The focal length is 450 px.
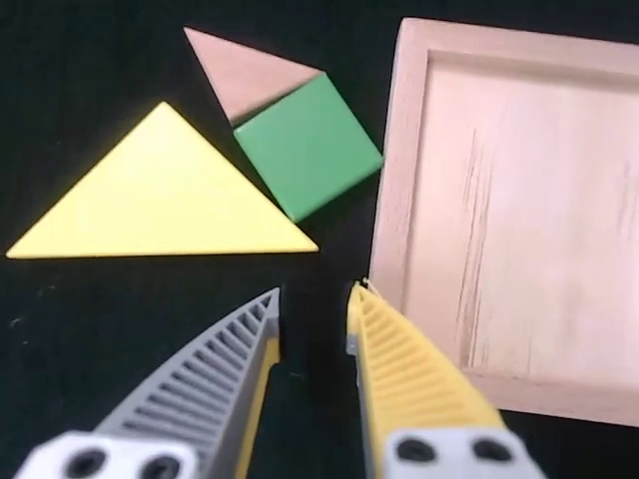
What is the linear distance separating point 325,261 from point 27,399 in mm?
110

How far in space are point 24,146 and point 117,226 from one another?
0.149 feet

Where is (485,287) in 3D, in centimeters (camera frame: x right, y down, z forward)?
(5.7, 1.6, 15.4)

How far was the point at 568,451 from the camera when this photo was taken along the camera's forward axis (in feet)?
0.49

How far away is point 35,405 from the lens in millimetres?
150

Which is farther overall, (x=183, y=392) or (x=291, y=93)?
(x=291, y=93)

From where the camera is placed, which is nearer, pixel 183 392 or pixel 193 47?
pixel 183 392

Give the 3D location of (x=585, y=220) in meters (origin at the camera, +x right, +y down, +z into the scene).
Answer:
(0.092, -0.007, 0.156)

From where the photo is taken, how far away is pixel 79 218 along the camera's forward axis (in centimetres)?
15.5

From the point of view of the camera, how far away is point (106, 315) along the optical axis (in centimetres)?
15.3

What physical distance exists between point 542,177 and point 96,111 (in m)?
0.16

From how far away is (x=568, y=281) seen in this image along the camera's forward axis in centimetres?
15.4

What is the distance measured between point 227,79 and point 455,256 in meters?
0.10

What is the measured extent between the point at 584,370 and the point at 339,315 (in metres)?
0.08

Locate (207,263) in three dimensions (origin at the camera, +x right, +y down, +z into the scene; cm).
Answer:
(-3.8, 0.8, 15.5)

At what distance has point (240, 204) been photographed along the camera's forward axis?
0.509ft

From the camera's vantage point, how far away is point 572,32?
16.5 cm

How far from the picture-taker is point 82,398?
0.15m

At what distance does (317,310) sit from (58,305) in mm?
88

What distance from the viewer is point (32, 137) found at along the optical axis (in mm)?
160

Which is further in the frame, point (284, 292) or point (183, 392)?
point (284, 292)
